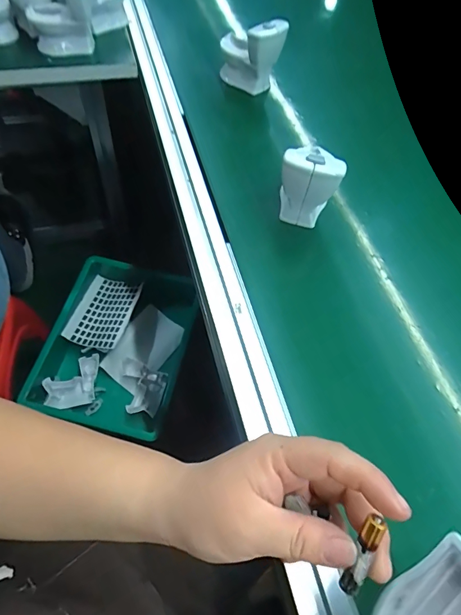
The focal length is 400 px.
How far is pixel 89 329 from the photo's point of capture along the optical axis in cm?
81.6

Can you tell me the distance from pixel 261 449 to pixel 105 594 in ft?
0.716

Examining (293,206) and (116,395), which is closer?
(293,206)

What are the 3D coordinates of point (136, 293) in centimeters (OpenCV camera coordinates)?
(-20.3, -3.0, 85.6)

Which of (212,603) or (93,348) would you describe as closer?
(212,603)

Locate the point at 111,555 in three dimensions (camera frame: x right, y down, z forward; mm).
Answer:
(-111, 231, 368)

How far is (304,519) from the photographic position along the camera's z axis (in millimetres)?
209

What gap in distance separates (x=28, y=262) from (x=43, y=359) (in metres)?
0.527

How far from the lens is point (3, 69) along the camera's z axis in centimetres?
58.4

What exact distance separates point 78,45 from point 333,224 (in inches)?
18.77

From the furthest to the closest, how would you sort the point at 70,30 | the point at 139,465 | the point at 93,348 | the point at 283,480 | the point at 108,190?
the point at 108,190
the point at 93,348
the point at 70,30
the point at 139,465
the point at 283,480

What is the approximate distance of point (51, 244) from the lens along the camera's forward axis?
1306 millimetres

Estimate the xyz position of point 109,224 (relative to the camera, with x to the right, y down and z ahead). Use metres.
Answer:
(-0.393, -0.270, 1.289)

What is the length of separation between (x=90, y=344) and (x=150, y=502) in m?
0.613

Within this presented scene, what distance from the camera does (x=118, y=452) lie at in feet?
0.896

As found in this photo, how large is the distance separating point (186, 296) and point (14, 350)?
1.190 ft

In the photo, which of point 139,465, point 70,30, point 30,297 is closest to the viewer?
point 139,465

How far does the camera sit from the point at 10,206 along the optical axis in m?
1.156

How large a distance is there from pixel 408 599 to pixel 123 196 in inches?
46.14

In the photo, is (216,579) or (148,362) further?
(148,362)

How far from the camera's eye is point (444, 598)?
8.56 inches

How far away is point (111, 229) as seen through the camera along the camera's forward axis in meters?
1.311

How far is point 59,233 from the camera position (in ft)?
4.195
